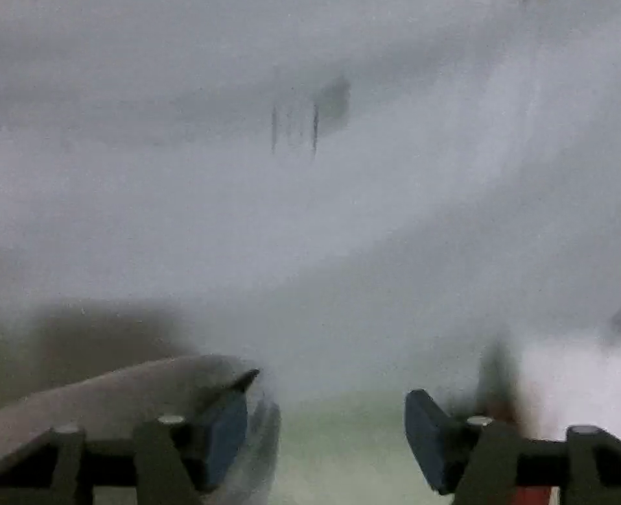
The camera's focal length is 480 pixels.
Let me know whether the spot at pixel column 556, row 307 is farther from the camera than 0.94m. -> No
Let me check the distance from the spot at pixel column 467, row 369 to the spot at pixel column 194, row 171. Use m. -> 0.352m
Who's closer to the camera, the spot at pixel column 575, row 185 or the spot at pixel column 467, row 369? -> The spot at pixel column 575, row 185
What's the camera depth reading for the spot at pixel column 549, row 369 in m? -> 0.435m
How far is the spot at pixel column 383, row 109 from where the picture was taken in m? -> 0.301m
